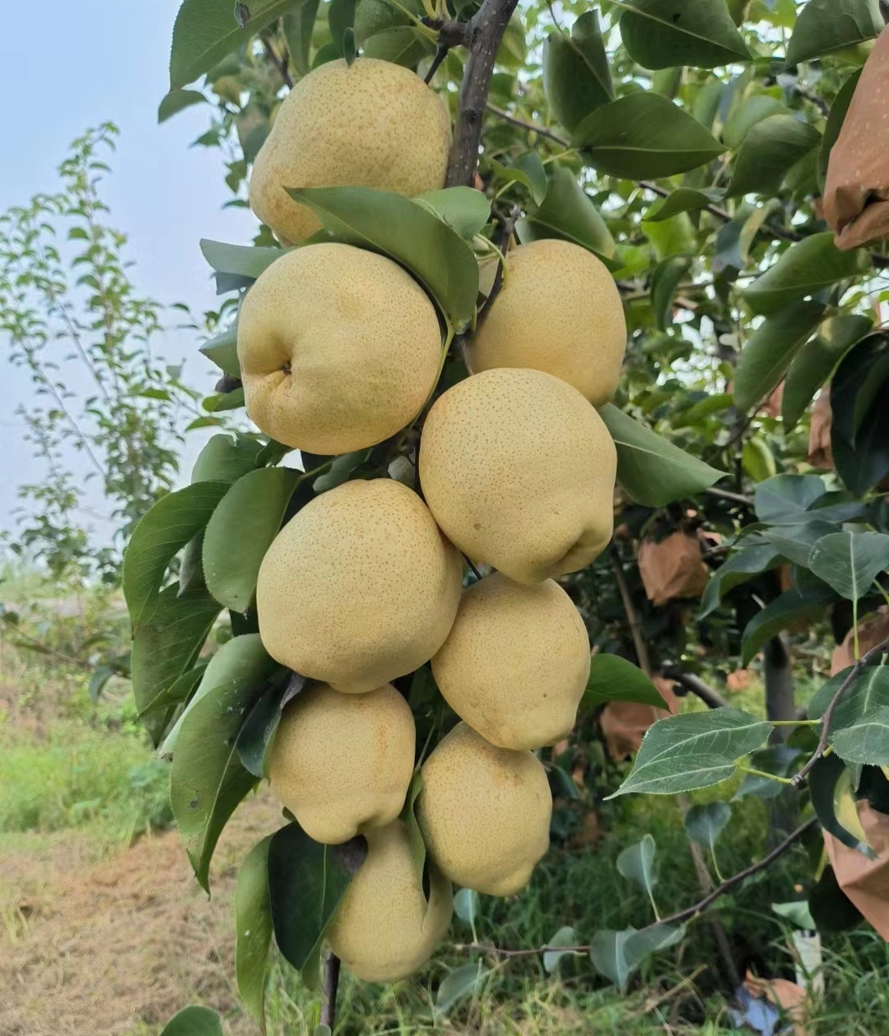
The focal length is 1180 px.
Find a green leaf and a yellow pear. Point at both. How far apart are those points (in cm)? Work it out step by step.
Green leaf: at (209, 771), depth ≈ 48.2 cm
Yellow pear: at (519, 473), depth ≈ 43.7 cm
Difference in the image plane ≈ 17.3 cm
Depth difference = 48.2 − 43.7 = 4.5 cm
Straight-line distance = √(difference in the image plane² + depth difference²) = √(17.3² + 4.5²) = 17.9 cm
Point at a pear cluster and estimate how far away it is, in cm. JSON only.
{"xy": [419, 531], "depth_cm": 45.4}
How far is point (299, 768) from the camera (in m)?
0.467
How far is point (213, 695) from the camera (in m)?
0.473
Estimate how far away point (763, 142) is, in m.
0.643
